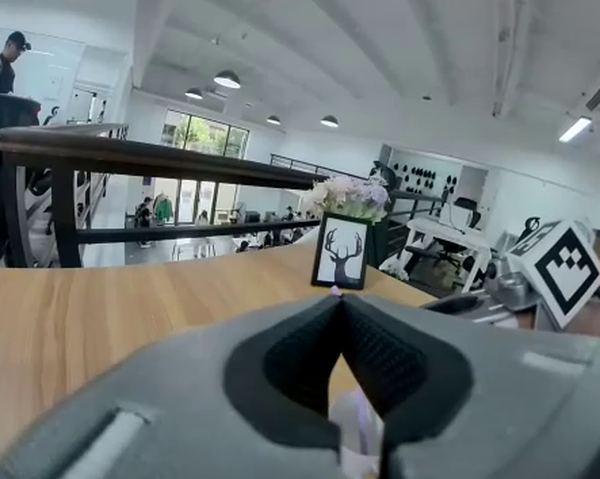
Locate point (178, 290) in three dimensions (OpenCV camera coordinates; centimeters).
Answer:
(-26.6, 11.6, 43.6)

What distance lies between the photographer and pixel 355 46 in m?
3.001

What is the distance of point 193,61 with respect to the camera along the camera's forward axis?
4.591m

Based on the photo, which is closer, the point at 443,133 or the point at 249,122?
the point at 443,133

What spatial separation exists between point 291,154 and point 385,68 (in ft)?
14.227

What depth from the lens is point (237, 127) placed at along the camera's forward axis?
6843 mm

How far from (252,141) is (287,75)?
2.692 meters

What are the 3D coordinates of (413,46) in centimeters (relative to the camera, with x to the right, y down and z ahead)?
(202.7, -361.1, 238.2)

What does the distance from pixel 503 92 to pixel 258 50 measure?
18.788 ft

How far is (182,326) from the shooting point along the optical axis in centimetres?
35.5

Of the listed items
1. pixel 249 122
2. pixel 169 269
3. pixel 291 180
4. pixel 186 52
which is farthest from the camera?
pixel 249 122

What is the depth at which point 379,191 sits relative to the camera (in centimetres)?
53.2

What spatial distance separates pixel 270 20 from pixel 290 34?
1.832 feet

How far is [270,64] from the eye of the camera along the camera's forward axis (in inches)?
174.32

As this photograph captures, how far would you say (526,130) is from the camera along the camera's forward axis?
2623 millimetres

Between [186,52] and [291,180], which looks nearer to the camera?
[291,180]

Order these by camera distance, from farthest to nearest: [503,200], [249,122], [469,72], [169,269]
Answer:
[249,122]
[503,200]
[469,72]
[169,269]

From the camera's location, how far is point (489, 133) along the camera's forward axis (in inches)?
130.50

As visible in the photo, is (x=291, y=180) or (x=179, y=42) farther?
(x=179, y=42)

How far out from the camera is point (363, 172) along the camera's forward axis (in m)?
5.864

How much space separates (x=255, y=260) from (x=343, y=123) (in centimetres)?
694.6

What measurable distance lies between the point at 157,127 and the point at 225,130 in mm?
2358

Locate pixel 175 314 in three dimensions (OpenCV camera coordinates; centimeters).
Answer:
(-23.7, 14.8, 37.5)
